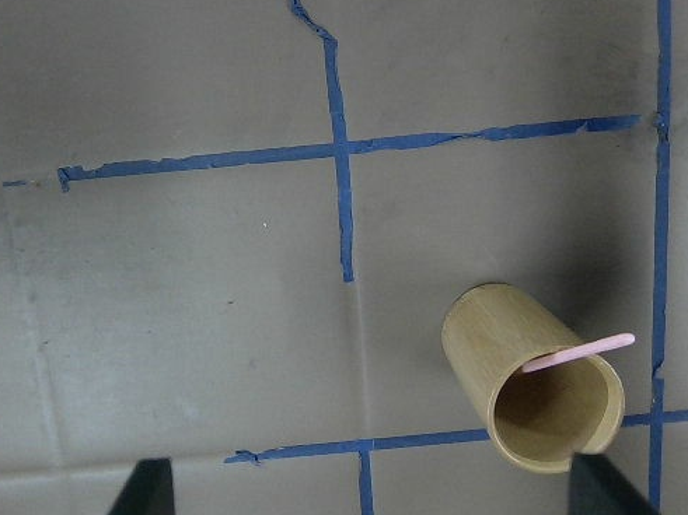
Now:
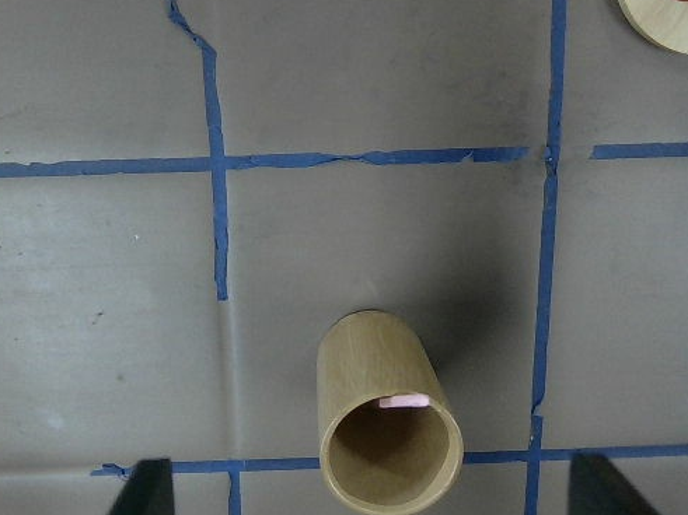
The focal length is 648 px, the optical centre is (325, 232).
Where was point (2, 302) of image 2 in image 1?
[135, 297]
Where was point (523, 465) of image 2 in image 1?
[646, 428]
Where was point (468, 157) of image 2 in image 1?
[582, 128]
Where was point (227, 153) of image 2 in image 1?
[350, 138]
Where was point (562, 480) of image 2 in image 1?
[685, 441]
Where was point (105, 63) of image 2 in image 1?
[232, 59]
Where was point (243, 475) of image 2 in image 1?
[372, 454]
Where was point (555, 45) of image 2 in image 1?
[662, 14]
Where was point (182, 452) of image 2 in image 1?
[313, 435]
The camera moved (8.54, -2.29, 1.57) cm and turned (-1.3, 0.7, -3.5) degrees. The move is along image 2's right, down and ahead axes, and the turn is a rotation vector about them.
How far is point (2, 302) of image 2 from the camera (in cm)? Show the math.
In image 1: (135, 297)
Lens distortion: small
Corrected for the turn = (135, 297) rotated by (1.3, -0.7, 3.5) degrees = (124, 270)
Disparity in x = 124 - 2 = 122 px
Pixels from centre = 124 - 325 = -201 px
Depth = (focal length * move right - pixels from centre * move ahead) / disparity = (648 * 8.54 - (-201) * 1.57) / 122 = (5533.92 - (-315.57)) / 122 = 5849.49 / 122 = 47.9 cm
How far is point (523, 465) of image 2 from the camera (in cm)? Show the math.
In image 1: (646, 428)
Lens distortion: small
Corrected for the turn = (646, 428) rotated by (1.3, -0.7, 3.5) degrees = (622, 430)
Disparity in x = 622 - 523 = 99 px
Pixels from centre = 622 - 325 = 297 px
Depth = (focal length * move right - pixels from centre * move ahead) / disparity = (648 * 8.54 - 297 * 1.57) / 99 = (5533.92 - 466.29) / 99 = 5067.63 / 99 = 51.2 cm
